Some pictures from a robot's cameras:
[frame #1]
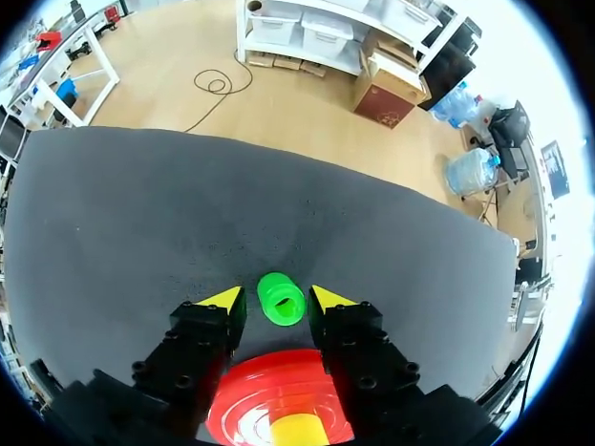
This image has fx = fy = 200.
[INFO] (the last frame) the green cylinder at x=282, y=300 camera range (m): 0.106
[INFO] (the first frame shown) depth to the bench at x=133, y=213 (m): 0.139
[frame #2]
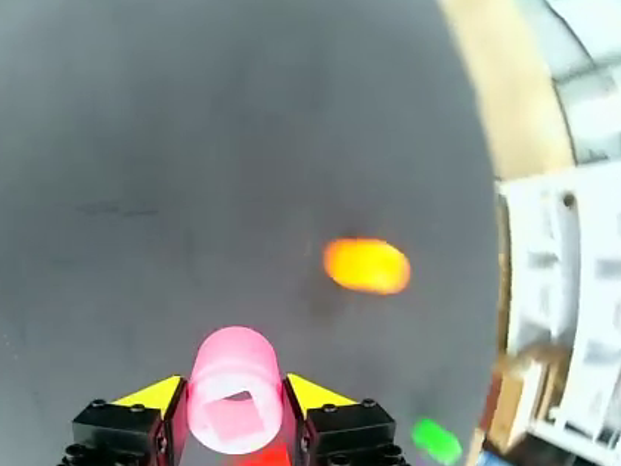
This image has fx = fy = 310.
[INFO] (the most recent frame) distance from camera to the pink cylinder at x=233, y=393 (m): 0.089
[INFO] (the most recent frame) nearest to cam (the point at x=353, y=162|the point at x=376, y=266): point at x=376, y=266
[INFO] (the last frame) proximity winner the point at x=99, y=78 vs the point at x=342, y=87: point at x=99, y=78
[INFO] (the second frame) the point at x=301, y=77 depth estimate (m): 0.233
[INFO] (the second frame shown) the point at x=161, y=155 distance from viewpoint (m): 0.190
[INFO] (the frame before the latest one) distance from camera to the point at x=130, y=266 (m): 0.131
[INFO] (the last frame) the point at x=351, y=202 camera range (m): 0.242
